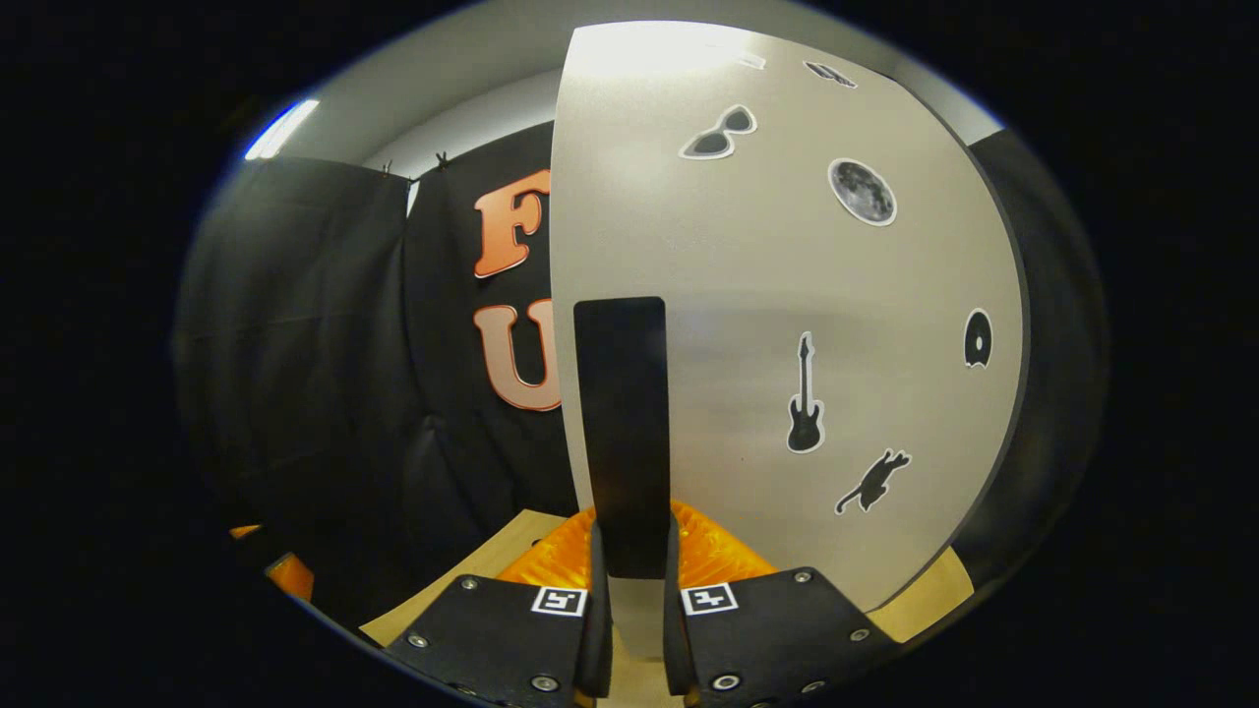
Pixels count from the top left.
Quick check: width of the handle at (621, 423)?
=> 3.3 centimeters
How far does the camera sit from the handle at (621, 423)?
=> 12.0 centimeters
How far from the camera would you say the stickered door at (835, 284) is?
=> 13.5 centimeters
